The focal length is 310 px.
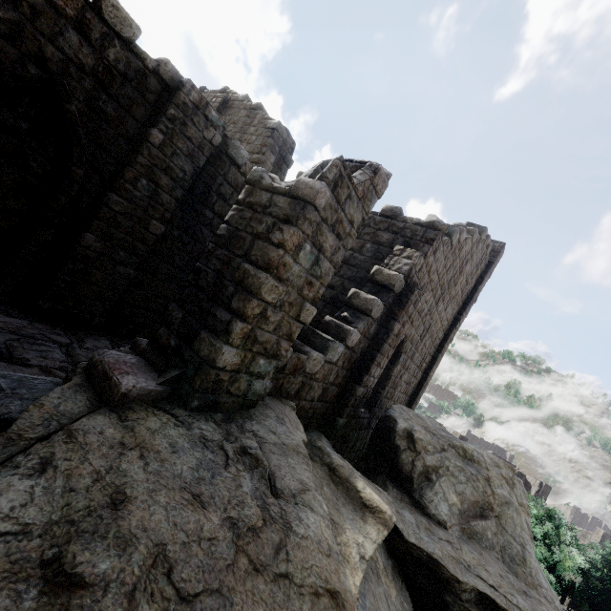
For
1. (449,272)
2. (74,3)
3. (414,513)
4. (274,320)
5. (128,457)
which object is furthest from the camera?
(449,272)

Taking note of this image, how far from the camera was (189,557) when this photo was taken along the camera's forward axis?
2.02 m

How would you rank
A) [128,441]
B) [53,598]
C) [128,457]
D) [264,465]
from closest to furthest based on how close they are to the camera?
[53,598], [128,457], [128,441], [264,465]

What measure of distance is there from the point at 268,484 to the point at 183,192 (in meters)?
6.95

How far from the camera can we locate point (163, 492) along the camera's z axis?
238cm

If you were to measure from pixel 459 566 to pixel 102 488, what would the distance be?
22.6 ft

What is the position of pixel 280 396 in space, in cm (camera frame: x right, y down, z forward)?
(-48, 172, 575)

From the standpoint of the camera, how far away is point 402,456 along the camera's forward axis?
7.54m

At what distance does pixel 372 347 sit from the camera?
27.1ft

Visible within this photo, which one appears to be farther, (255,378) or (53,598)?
(255,378)

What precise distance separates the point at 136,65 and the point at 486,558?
12892 millimetres

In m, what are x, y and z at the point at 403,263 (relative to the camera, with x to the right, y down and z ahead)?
(2.67, -1.13, 8.32)

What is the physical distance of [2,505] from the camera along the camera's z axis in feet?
5.81

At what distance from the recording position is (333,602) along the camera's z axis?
2.27 metres

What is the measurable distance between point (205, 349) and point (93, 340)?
4652 millimetres

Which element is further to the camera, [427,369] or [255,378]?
[427,369]

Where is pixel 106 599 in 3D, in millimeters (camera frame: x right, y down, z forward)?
(-1035, 1526, 1588)

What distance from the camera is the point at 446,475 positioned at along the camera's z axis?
7.87 meters

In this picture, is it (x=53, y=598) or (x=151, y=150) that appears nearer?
(x=53, y=598)

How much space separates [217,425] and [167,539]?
5.54ft

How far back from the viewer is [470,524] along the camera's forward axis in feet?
24.2

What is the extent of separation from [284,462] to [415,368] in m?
12.2

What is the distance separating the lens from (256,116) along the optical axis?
1517 centimetres
